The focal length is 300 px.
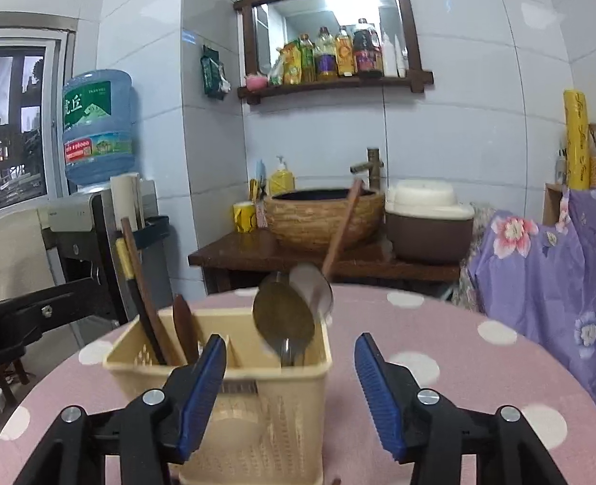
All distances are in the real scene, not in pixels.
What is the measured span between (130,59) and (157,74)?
184 millimetres

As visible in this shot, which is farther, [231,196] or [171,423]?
[231,196]

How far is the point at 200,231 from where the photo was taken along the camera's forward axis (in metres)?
0.960

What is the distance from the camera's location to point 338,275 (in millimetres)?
752

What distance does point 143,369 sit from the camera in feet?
0.465

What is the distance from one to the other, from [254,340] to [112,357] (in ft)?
0.342

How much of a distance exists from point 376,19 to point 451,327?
1151 mm

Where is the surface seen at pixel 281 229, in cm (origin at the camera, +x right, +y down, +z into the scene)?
(-4.5, -3.7, 83.3)

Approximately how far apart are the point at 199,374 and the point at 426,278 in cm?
68.5

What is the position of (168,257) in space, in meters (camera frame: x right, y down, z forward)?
(-0.471, 0.048, 1.004)

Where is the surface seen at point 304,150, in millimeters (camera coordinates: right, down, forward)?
(25, -370, 1157)

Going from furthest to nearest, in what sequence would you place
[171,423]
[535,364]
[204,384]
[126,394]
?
[535,364]
[126,394]
[204,384]
[171,423]

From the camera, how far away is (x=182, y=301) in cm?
19.5

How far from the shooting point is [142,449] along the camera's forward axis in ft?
0.159

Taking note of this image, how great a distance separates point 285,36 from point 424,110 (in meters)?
0.655

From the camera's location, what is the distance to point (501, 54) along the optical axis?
2.563ft

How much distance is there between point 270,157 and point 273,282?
1090 mm

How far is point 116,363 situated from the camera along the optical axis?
154mm

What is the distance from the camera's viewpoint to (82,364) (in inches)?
13.80

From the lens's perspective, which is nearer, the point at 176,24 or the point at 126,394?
the point at 126,394

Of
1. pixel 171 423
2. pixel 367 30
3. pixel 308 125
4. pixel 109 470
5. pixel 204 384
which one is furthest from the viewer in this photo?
pixel 308 125

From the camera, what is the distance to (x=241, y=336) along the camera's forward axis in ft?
0.687

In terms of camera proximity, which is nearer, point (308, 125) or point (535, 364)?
point (535, 364)
